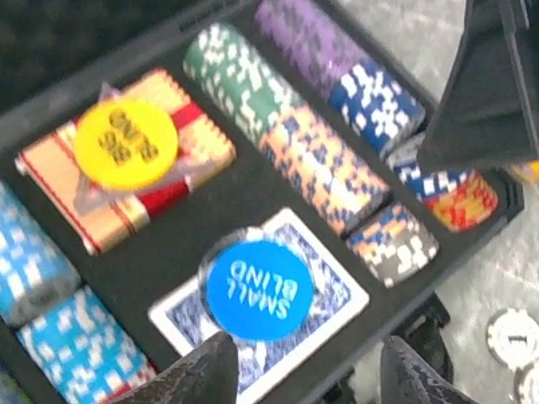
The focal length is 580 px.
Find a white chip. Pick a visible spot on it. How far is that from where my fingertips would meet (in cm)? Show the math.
Where the fingertips would meet: pixel (307, 344), depth ≈ 14.9 cm
White chip: pixel (515, 339), depth ≈ 36.4 cm
Ahead = object depth - fingertip depth = 36.4 - 14.9 = 21.5 cm
Right of the fingertips ≈ 12.2 cm
Down from the fingertips ≈ 2.2 cm
Total distance = √(ahead² + right² + down²) = √(21.5² + 12.2² + 2.2²) = 24.8 cm
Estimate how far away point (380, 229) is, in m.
0.301
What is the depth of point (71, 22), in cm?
32.2
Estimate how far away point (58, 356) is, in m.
0.259
